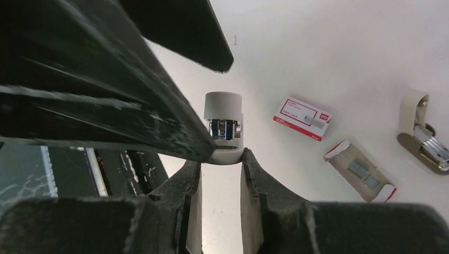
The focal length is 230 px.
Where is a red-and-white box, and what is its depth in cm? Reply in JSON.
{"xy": [299, 116], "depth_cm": 29.6}
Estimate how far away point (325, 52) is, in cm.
34.4
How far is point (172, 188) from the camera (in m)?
0.084
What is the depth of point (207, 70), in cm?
37.1
